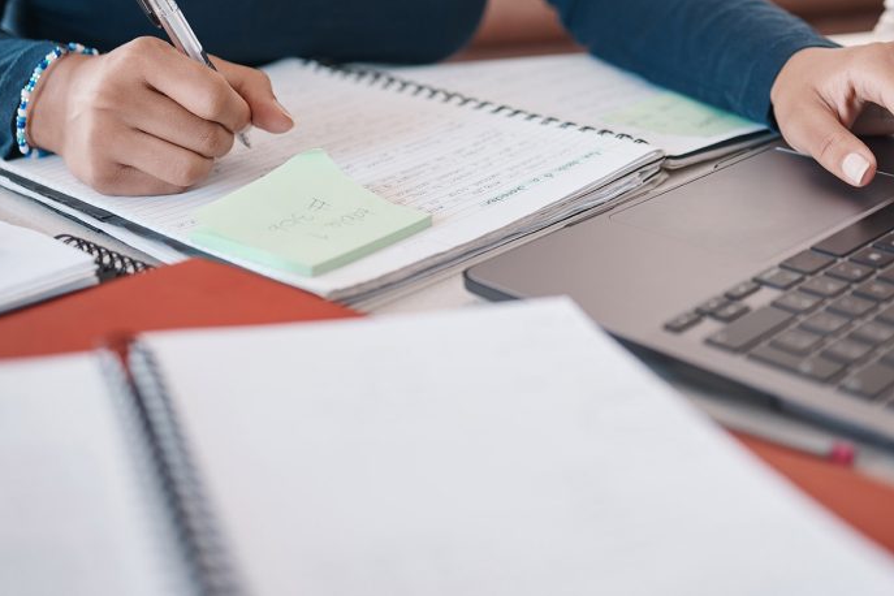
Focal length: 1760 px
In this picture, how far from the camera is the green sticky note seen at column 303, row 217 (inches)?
30.6in.
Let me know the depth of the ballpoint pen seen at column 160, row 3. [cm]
86.2cm.
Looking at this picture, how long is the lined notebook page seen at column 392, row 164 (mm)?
321mm.
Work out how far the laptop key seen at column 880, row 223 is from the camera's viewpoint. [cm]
77.4cm.
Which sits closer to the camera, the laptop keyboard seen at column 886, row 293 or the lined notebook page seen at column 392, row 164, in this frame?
The laptop keyboard.
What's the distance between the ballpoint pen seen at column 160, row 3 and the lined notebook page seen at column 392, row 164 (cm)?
13.8cm.
